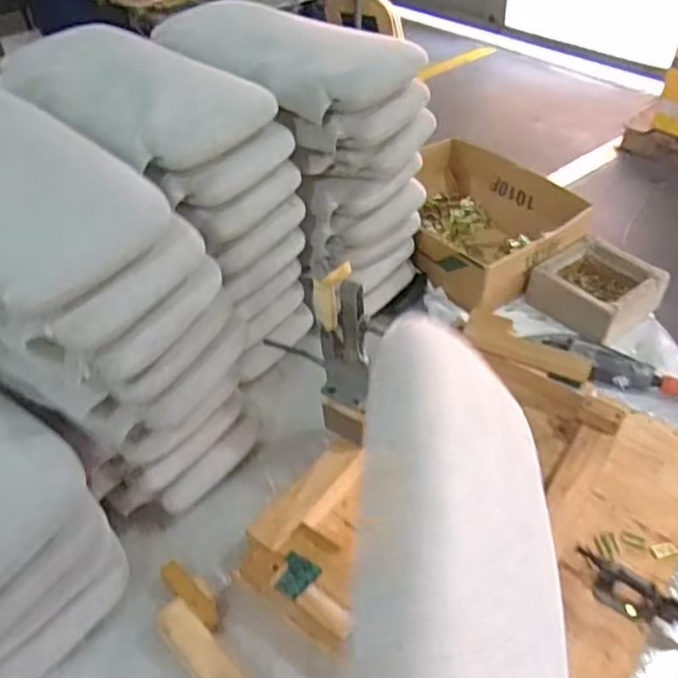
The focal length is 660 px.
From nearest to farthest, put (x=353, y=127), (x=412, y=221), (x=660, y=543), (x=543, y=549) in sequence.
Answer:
(x=543, y=549) → (x=660, y=543) → (x=353, y=127) → (x=412, y=221)

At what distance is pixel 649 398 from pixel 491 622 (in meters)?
0.789

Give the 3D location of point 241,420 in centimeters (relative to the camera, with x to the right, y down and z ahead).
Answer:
(-13.4, 11.2, 90.7)

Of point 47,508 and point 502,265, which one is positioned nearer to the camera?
point 47,508

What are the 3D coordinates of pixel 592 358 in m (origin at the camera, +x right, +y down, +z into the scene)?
(0.396, 0.030, 1.026)

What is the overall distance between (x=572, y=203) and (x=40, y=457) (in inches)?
41.01

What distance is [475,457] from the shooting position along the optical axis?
361mm

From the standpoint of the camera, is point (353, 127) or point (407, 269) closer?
point (353, 127)

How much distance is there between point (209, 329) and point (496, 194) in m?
0.825

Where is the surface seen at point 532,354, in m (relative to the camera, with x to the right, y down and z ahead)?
(0.283, 0.022, 0.962)

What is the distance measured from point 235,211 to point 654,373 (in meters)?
0.688

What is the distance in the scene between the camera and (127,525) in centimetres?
87.2

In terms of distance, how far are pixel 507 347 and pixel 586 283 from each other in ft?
1.124

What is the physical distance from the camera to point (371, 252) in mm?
1032

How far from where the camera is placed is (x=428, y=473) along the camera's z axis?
1.060 ft

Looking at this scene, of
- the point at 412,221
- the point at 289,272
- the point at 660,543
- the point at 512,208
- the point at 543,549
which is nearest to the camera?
the point at 543,549

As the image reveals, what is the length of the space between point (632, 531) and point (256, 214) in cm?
62.8

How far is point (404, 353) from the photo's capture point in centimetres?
37.7

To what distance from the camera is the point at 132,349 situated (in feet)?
2.259

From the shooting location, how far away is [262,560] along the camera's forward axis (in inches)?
29.76

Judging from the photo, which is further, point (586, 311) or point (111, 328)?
point (586, 311)

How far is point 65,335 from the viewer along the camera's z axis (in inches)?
25.36

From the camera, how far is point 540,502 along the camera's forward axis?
451mm
